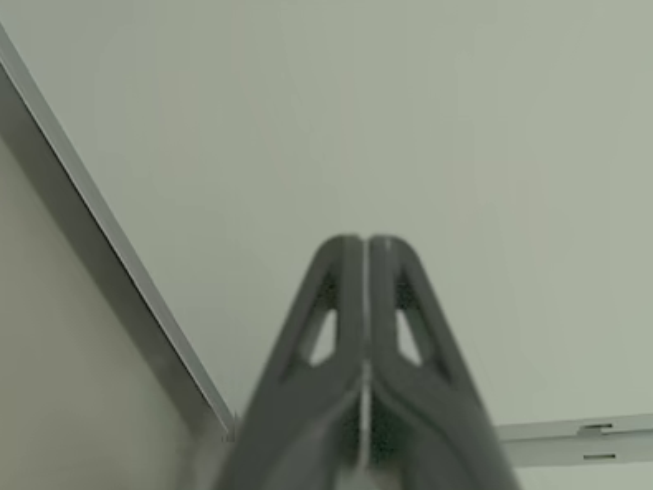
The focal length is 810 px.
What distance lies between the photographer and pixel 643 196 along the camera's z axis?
0.659 meters

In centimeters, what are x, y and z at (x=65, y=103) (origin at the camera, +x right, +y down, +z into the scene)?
(-22.5, -12.3, 69.4)

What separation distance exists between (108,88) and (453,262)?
34.0 centimetres

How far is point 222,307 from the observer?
2.691 ft

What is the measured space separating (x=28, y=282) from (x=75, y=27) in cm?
25.1

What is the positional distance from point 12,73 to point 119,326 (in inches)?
12.41

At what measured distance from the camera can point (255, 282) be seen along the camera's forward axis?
0.789 meters

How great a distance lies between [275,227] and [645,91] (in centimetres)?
33.7

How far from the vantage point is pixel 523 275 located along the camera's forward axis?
734 mm

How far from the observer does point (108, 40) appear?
0.649m

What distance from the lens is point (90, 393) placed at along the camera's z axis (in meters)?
0.822

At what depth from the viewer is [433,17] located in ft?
1.938

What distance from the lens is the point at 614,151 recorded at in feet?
2.090

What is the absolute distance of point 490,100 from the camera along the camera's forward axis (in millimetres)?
626

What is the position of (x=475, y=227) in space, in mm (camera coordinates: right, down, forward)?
(131, -16, 708)

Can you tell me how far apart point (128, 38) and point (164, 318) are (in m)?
0.314

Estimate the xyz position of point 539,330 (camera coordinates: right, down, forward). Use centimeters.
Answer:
(20.5, 8.1, 77.3)
